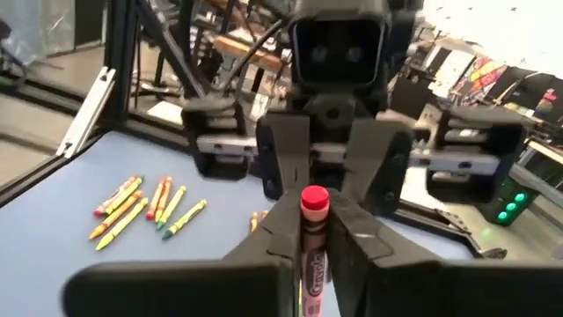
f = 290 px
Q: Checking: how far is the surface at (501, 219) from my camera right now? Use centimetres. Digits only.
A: 285.0
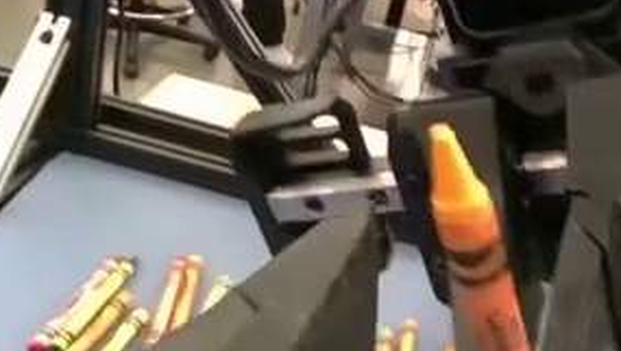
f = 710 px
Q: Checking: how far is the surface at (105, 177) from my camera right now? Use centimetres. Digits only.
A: 55.6
